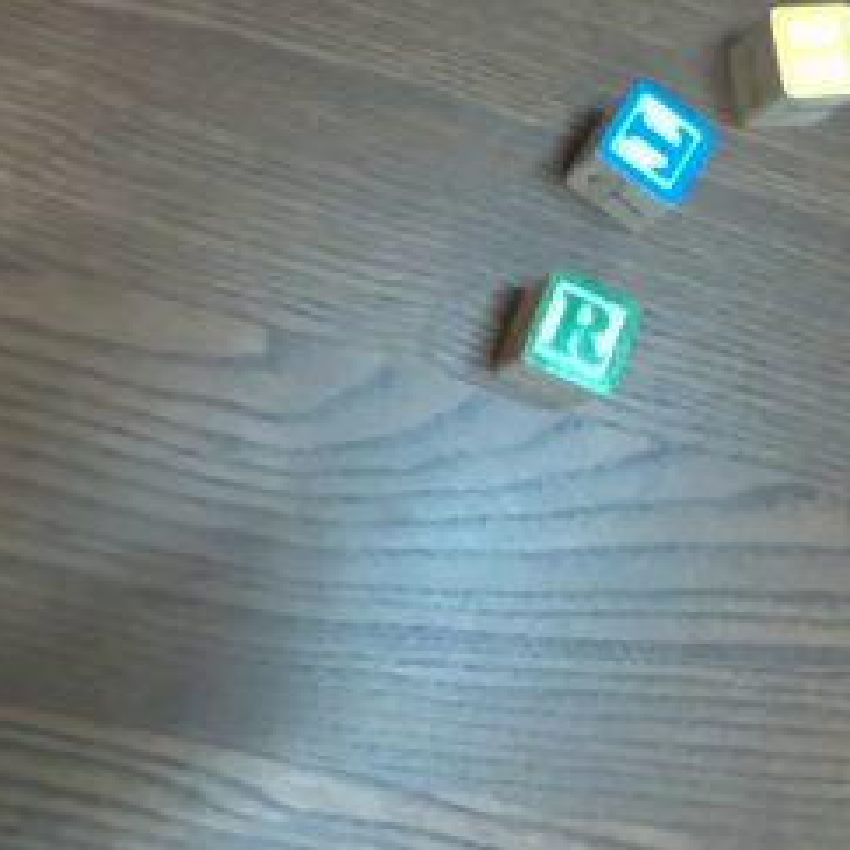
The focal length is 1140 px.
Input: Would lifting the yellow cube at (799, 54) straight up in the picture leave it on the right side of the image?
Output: Yes.
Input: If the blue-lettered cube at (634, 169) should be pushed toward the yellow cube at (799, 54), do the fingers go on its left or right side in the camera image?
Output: Left.
